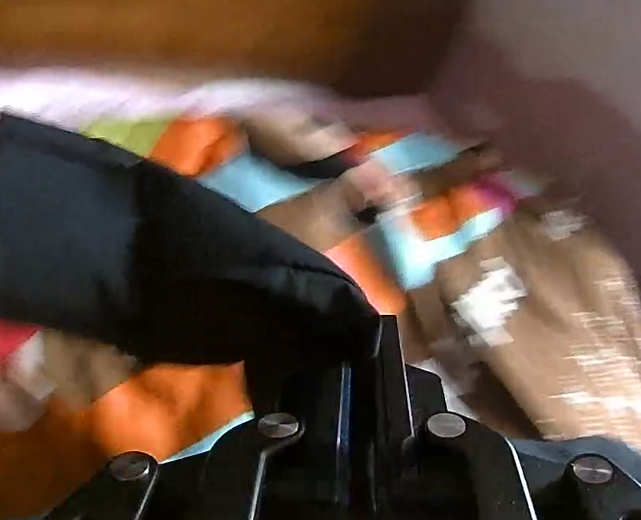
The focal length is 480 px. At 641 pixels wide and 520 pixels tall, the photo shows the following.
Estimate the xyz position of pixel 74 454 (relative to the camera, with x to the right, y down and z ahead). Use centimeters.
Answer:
(-13.3, 10.7, 22.1)

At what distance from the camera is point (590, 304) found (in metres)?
0.64

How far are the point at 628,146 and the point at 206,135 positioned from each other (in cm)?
102.6

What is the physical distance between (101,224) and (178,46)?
18.06 inches

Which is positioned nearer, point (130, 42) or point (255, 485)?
point (255, 485)

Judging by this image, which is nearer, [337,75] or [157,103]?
[157,103]

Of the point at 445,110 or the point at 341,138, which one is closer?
the point at 341,138

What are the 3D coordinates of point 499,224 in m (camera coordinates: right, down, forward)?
(0.265, -0.050, 0.679)

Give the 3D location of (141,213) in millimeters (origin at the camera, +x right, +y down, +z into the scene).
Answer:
(-55, -13, 140)

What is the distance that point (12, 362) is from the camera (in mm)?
226

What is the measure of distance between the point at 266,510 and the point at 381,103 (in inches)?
38.71

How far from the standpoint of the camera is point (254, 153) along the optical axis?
470mm

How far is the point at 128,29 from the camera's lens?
0.44 m

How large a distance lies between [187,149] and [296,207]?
0.11 m

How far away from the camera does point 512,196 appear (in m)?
0.77

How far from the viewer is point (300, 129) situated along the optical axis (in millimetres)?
526

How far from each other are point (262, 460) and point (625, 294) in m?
0.83

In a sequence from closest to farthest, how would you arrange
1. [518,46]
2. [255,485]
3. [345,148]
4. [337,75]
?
[255,485] → [345,148] → [337,75] → [518,46]

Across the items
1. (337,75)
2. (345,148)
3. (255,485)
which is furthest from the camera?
(337,75)

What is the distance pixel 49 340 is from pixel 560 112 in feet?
3.86

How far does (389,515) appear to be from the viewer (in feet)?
0.23

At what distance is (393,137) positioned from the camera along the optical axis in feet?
2.34

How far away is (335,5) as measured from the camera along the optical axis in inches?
26.40
